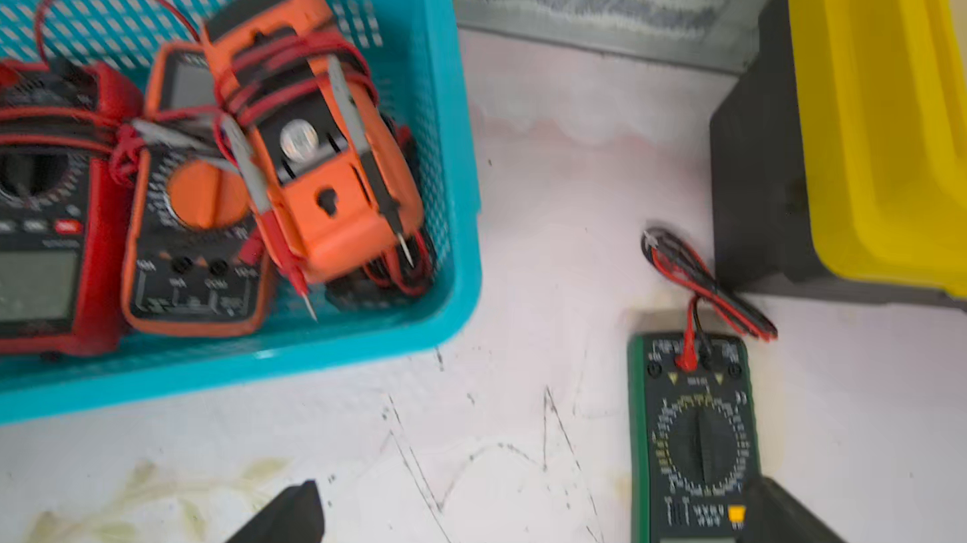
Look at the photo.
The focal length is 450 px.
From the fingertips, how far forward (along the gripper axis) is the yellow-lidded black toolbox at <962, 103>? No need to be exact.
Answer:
12 centimetres
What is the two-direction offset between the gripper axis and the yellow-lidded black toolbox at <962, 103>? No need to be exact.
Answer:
right by 18 centimetres and up by 6 centimetres
